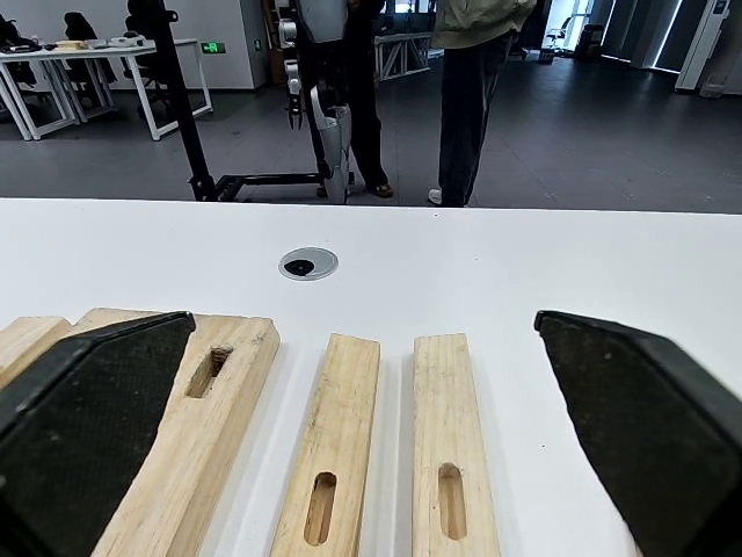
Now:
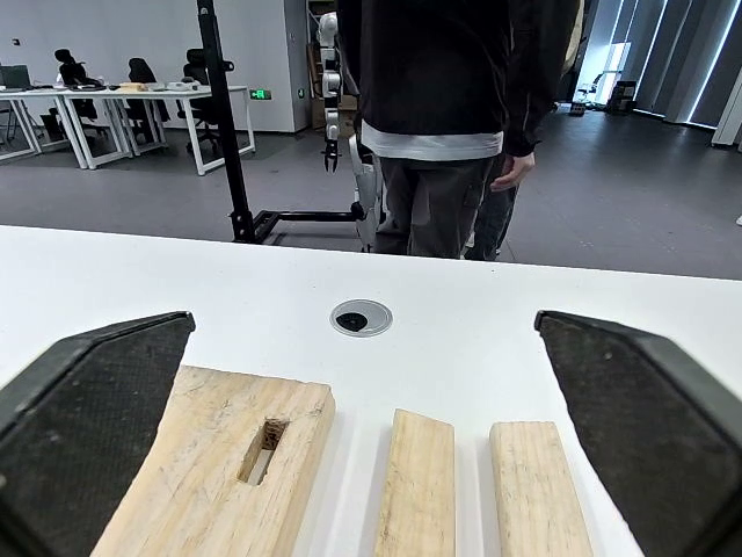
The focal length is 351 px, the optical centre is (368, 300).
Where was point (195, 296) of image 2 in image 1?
[151, 254]
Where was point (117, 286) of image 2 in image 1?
[67, 248]
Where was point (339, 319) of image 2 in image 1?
[287, 266]
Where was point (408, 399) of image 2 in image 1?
[347, 329]
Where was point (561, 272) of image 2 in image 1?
[498, 213]
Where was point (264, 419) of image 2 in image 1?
[210, 348]
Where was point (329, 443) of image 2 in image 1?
[274, 368]
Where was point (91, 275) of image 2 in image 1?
[40, 240]
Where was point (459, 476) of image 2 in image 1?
[386, 384]
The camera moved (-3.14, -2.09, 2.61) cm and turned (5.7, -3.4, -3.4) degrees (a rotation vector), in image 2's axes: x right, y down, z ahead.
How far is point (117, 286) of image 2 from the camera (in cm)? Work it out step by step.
Same point in image 1: (67, 248)
Lens distortion: small
With the camera's turn undone = (67, 248) rotated by (-5.7, 3.4, 3.4) degrees = (107, 269)
Disparity in y = 269 - 286 = -17 px
Pixels from centre = 269 - 300 = -31 px
Depth = (focal length * move down - pixels from centre * move ahead) / disparity = (351 * (-2.09) - (-31) * 2.61) / (-17) = (-733.59 - (-80.91)) / (-17) = -652.68 / (-17) = 38.4 cm
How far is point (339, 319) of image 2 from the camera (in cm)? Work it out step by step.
Same point in image 1: (287, 266)
Lens distortion: small
With the camera's turn undone = (287, 266) rotated by (-5.7, 3.4, 3.4) degrees = (310, 297)
Disparity in x = 310 - 339 = -29 px
Pixels from centre = 310 - 368 = -58 px
Depth = (focal length * move right - pixels from centre * move ahead) / disparity = (351 * (-3.14) - (-58) * 2.61) / (-29) = (-1102.14 - (-151.38)) / (-29) = -950.76 / (-29) = 32.8 cm
